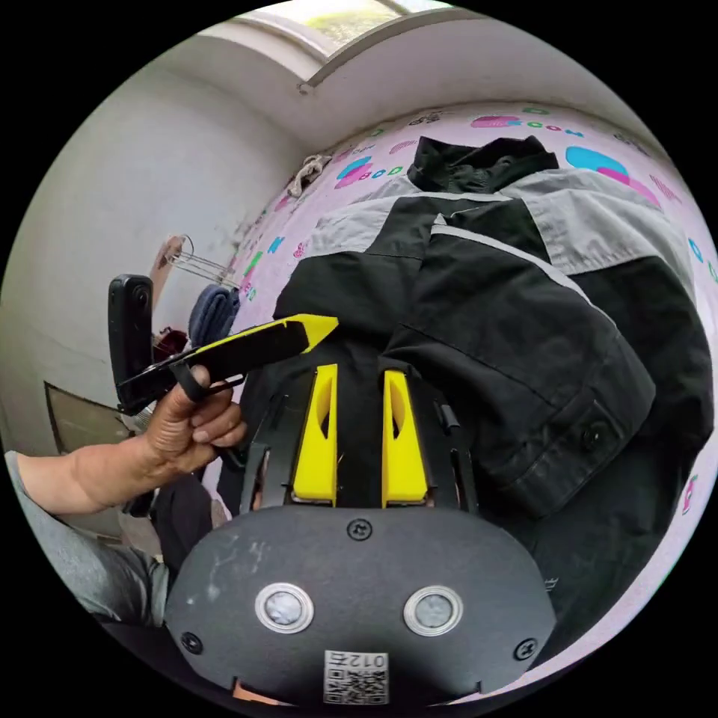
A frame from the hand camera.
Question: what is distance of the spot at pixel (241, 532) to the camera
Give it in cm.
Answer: 4.0 centimeters

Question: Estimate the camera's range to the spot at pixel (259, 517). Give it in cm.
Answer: 4.4 centimeters

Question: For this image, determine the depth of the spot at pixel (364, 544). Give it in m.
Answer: 0.041 meters

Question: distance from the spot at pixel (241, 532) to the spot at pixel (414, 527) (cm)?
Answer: 4.5 centimeters

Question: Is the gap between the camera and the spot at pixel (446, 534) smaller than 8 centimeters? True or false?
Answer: true

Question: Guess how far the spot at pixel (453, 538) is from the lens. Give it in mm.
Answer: 40 millimeters

